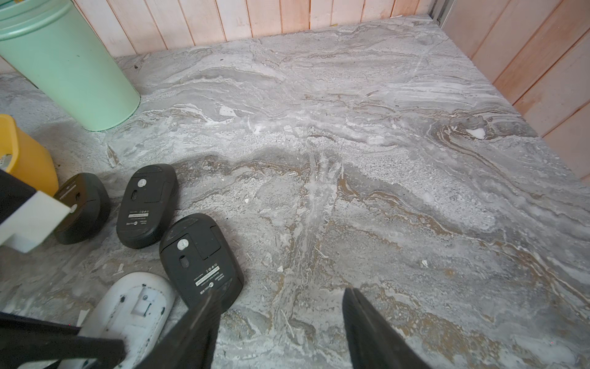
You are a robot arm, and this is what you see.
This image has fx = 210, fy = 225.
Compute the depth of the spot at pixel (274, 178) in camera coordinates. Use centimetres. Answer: 27.2
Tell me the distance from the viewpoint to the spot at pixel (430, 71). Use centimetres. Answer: 35.2
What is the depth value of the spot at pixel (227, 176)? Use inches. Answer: 11.1
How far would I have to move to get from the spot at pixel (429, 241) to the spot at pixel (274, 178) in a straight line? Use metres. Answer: 0.185
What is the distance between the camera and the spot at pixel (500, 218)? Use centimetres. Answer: 22.1
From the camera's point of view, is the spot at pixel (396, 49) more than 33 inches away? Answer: No.
